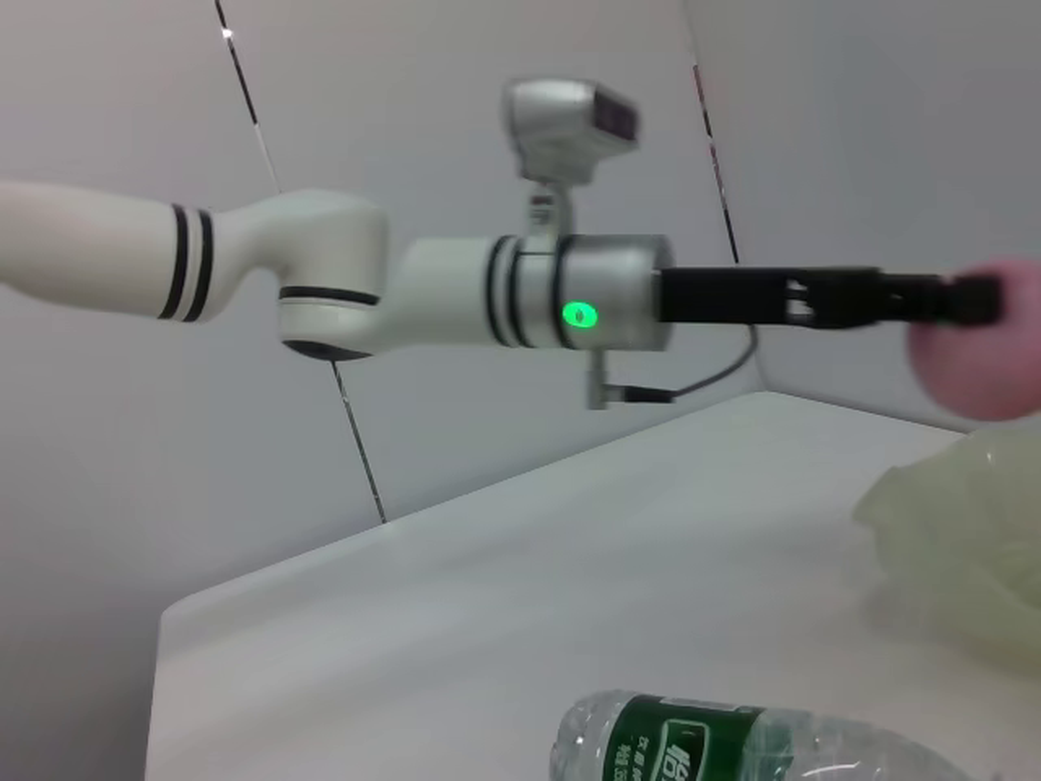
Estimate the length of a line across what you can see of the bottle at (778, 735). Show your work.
Real size ≈ 12.8 cm
Edges: (557, 735), (903, 735)
Apparent size = 903 − 557 = 346 px
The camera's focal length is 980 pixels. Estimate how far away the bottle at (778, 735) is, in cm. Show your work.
Distance = focal length × real size ÷ apparent size = 980 × 12.8 ÷ 346 = 36.3 cm
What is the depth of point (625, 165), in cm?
91.9
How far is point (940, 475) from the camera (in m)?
0.560
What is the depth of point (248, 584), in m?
0.837
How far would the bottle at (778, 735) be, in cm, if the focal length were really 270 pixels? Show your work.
Distance = focal length × real size ÷ apparent size = 270 × 12.8 ÷ 346 = 10.0 cm
